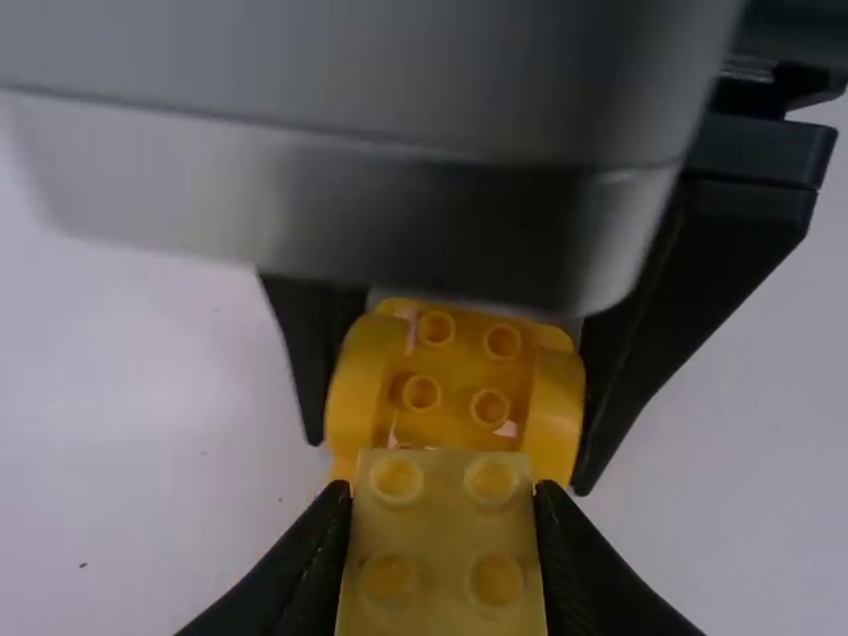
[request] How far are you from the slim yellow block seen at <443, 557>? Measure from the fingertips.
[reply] roughly 1 cm
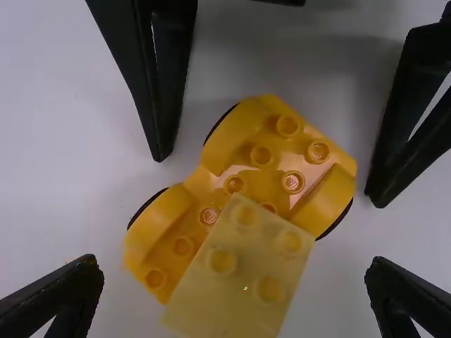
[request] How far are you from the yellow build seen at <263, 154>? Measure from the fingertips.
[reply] roughly 5 cm
